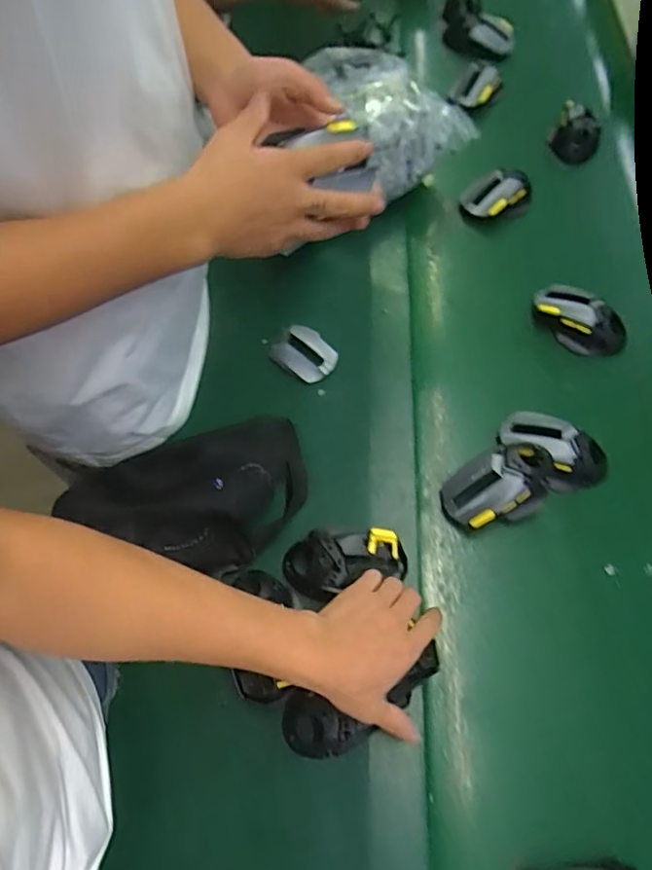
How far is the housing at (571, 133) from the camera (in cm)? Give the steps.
Edges: (589, 108), (563, 163)
Physical size ≈ 9.1 cm
Size in pixels = √((589 − 563)² + (163 − 108)²) = 61 px
Focal length ≈ 570 px
Depth = focal length × physical size ÷ size in pixels = 570 × 9.1 ÷ 61 = 85.0 cm
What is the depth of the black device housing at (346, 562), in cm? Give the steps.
Edges: (285, 578), (401, 542)
Physical size ≈ 11.8 cm
Size in pixels = √((401 − 285)² + (578 − 542)²) = 121 px
Depth = focal length × physical size ÷ size in pixels = 570 × 11.8 ÷ 121 = 55.6 cm
